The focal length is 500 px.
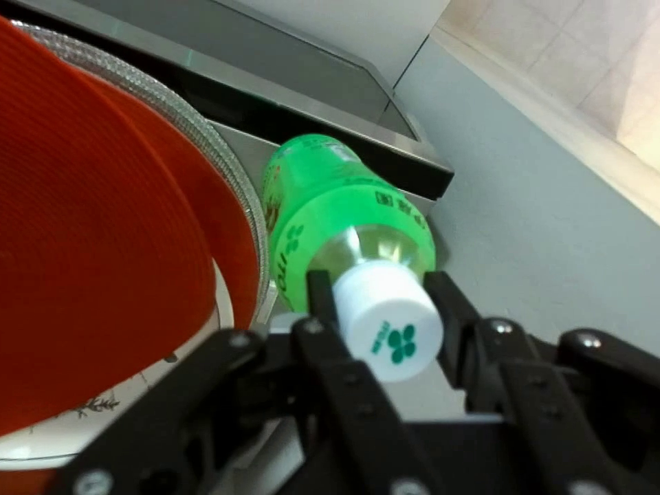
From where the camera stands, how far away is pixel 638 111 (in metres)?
1.651

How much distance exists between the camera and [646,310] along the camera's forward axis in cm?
32.9

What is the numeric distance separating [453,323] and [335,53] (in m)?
0.522

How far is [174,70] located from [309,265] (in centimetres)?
21.0

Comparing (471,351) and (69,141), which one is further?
(69,141)

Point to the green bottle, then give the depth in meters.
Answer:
(338, 199), 0.191 meters

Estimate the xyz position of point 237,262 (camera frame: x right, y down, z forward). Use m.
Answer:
(-0.076, 0.012, 0.410)

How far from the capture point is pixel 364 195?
0.193 m

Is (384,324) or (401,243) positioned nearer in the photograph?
(384,324)

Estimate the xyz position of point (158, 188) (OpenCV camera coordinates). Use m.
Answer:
(-0.094, -0.033, 0.270)

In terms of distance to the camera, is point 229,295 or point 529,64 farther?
point 529,64

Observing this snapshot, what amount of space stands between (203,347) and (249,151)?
0.274 meters

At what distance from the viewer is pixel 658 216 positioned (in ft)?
1.158

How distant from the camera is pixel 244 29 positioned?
0.523m

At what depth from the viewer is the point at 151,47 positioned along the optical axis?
1.051 ft

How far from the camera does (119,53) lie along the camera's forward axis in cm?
30.9

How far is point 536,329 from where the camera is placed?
1.291 feet

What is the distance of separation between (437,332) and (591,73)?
1.668 meters

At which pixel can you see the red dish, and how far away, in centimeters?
(19, 227), 28.9 centimeters
